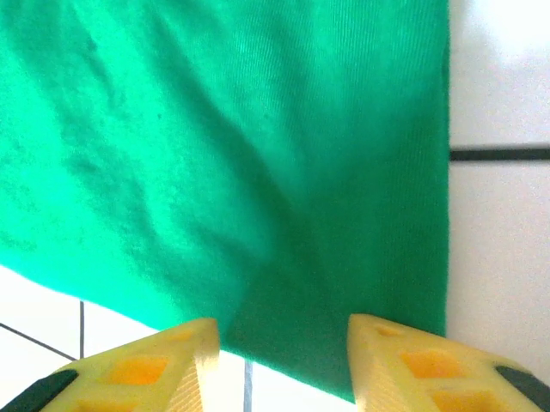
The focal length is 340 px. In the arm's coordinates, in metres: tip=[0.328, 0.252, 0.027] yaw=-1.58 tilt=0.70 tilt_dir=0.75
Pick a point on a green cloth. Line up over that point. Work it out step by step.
Green cloth: at (215, 154)
Spot straight below the gripper: (293, 327)
Gap right in the picture ≈ -0.024 m
Gap up in the picture ≈ 0.053 m
Picture right, in the arm's axes = (cos(yaw), sin(yaw)) = (cos(-1.58), sin(-1.58)) = (-0.009, -1.000)
Picture up, in the arm's axes = (-sin(yaw), cos(yaw)) = (1.000, -0.009)
Move = gap right × picture right + gap up × picture up = -0.024 × (-0.009, -1.000) + 0.053 × (1.000, -0.009) = (0.053, 0.024) m
New position = tip + move = (0.328, 0.252) + (0.053, 0.024) = (0.381, 0.276) m
Length of the move = √(0.053² + 0.024²) = 0.058 m
Lined up to begin with (within 0.02 m)? 0.058 ≥ 0.02, so no
